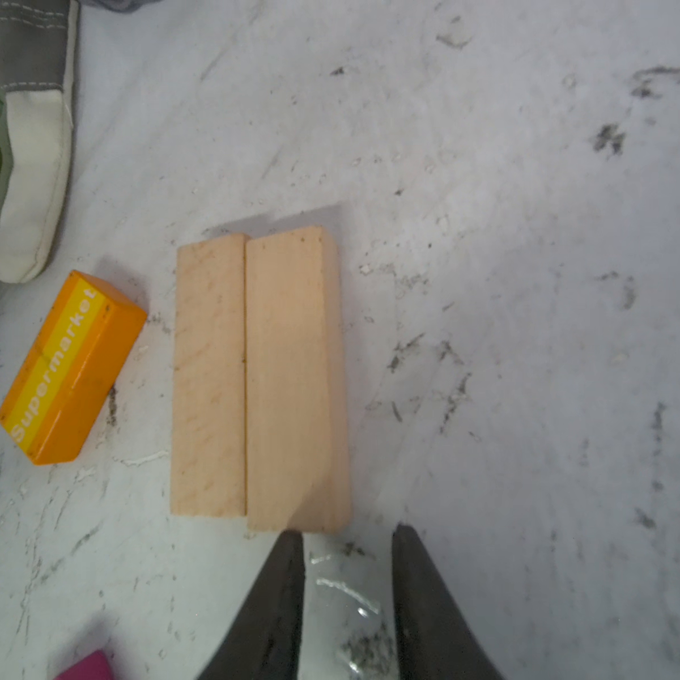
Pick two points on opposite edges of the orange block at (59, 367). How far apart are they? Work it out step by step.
Actual size ≈ 3.0 cm
Opposite edges: (29, 352), (108, 392)
Size in the image = √((108 - 29)² + (392 - 352)²) = 89 px
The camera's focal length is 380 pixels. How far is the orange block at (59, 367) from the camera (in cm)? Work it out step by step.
Depth = focal length × actual size / size in the image = 380 × 3.0 / 89 = 12.8 cm
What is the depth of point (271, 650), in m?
0.062
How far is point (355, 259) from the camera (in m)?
0.117
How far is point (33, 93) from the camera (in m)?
0.165
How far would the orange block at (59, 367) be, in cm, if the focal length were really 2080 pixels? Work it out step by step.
Depth = focal length × actual size / size in the image = 2080 × 3.0 / 89 = 70.1 cm
